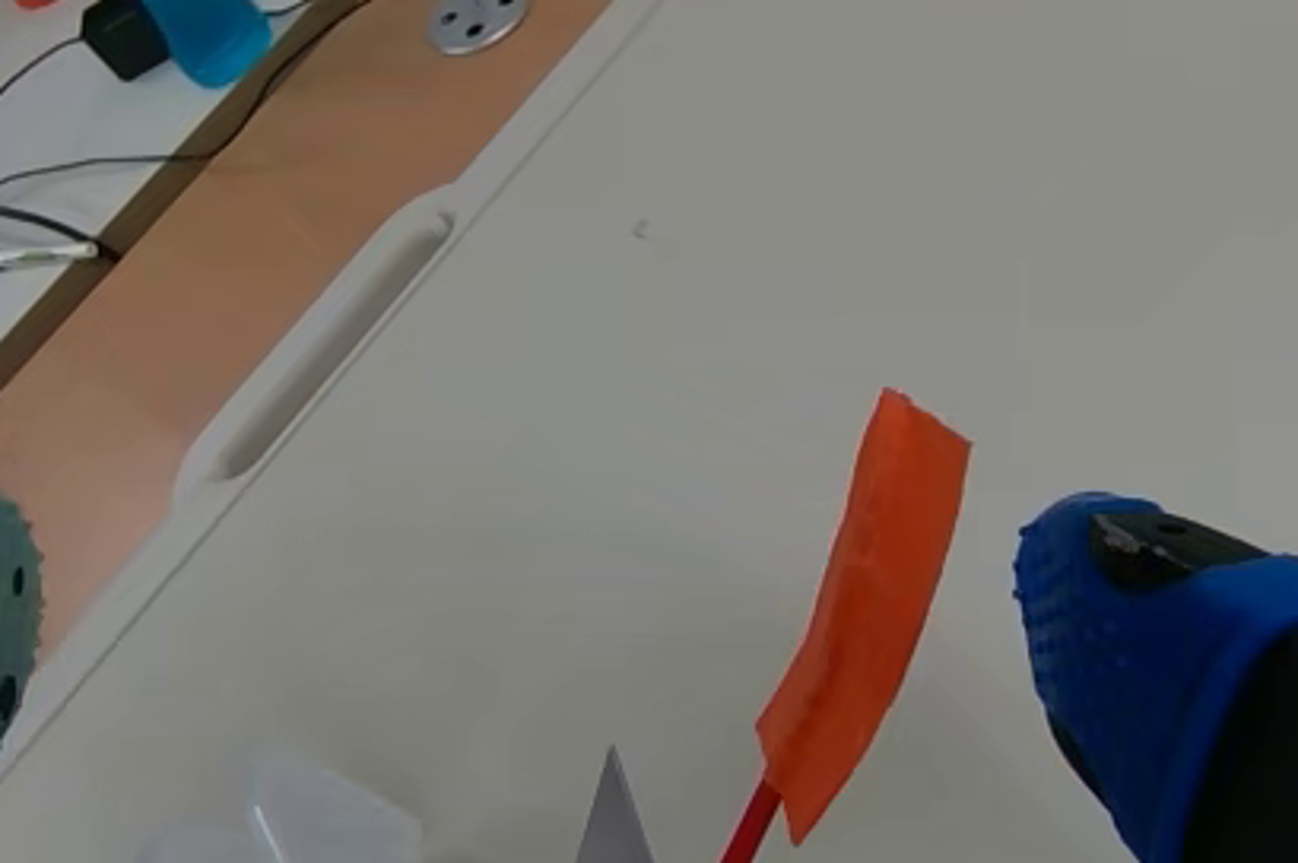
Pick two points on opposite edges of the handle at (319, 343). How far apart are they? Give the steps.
Physical span ≈ 12.2 cm
Edges: (183, 501), (449, 193)
Apparent span = √((449 - 183)² + (501 - 193)²) = 407 px
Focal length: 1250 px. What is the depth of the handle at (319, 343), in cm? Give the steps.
Distance from the camera = focal length × physical span / apparent span = 1250 × 12.2 / 407 = 37.5 cm
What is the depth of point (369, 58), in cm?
82.8
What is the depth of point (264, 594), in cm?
32.8
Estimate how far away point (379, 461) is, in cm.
33.7
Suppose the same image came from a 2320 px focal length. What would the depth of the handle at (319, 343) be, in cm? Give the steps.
Distance from the camera = focal length × physical span / apparent span = 2320 × 12.2 / 407 = 69.5 cm
